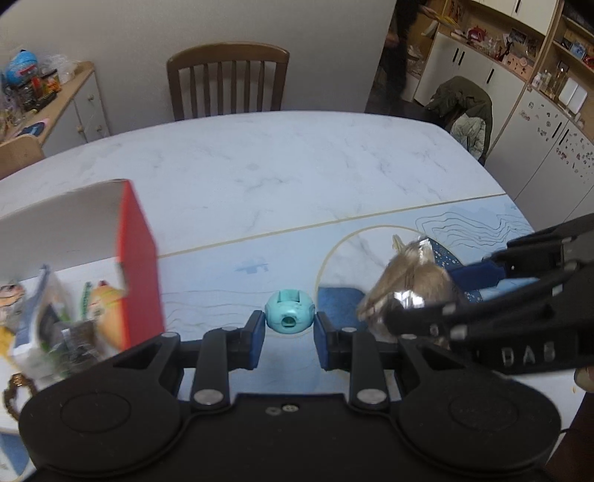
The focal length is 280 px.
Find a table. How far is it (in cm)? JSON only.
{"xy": [297, 178], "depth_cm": 37.9}
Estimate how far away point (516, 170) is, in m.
1.37
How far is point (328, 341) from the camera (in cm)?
10.1
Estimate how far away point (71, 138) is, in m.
0.53
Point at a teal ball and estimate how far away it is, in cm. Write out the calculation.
Pixel: (290, 313)
Edges: (289, 289), (289, 334)
Apparent size = 334 − 289 = 45 px
Actual size ≈ 2.3 cm
Depth = focal length × actual size / apparent size = 280 × 2.3 / 45 = 14.3 cm
